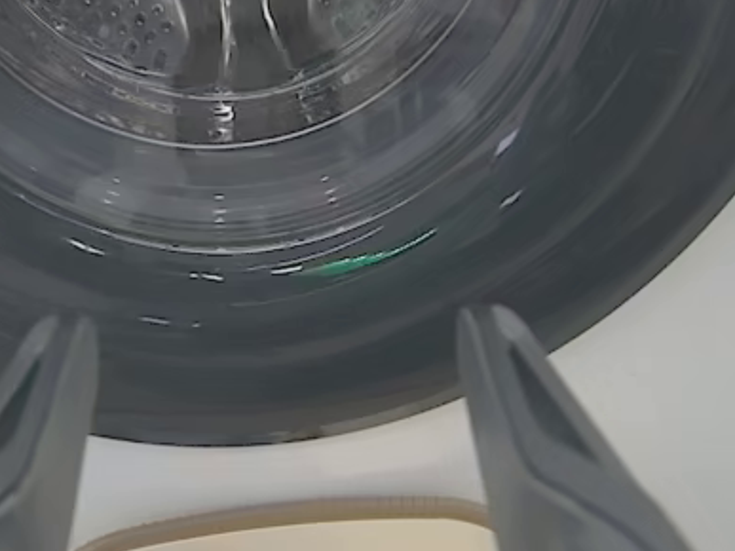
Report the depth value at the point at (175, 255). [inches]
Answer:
roughly 17.1 in
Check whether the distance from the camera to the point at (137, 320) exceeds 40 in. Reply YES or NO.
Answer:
NO
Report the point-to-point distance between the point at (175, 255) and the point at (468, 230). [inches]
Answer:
roughly 5.3 in
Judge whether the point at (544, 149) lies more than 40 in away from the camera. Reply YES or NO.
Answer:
NO
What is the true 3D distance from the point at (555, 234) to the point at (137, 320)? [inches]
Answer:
roughly 7.6 in
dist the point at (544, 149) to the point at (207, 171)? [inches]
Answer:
roughly 6.2 in
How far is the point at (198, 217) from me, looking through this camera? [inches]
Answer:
roughly 17.5 in
